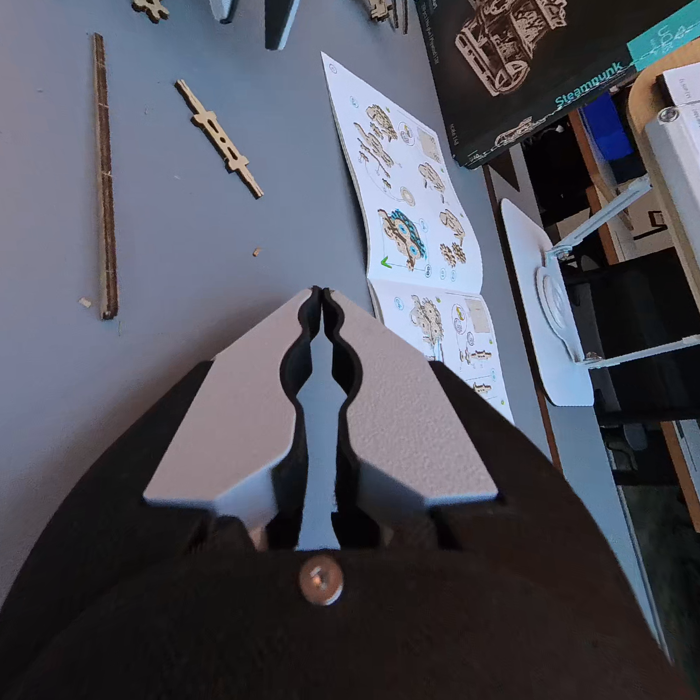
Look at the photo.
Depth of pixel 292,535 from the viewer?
About 13.7 cm.
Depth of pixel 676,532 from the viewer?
About 426.6 cm.
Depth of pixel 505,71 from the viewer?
About 30.1 cm.
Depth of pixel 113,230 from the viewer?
About 10.5 cm.
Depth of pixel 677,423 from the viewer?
About 130.4 cm.
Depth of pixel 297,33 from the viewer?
About 20.6 cm.
